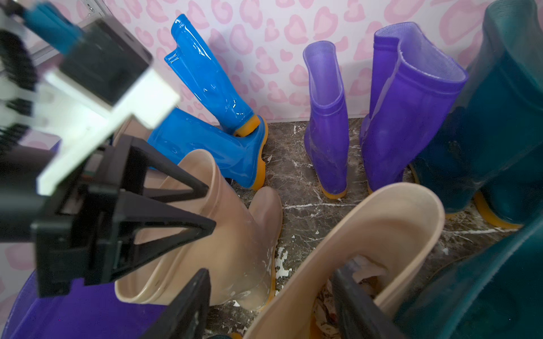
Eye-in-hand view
<question>Does a push to the right in the image carry the glossy dark teal rubber boot located at (489, 133) toward or away from the purple rain boot located at (327, 132)?</question>
<answer>away from</answer>
<question>If this photo were flipped vertically, top to bottom, would the purple rain boot located at (327, 132) be on the right or left side of the glossy dark teal rubber boot located at (489, 133)?</question>
<answer>left</answer>
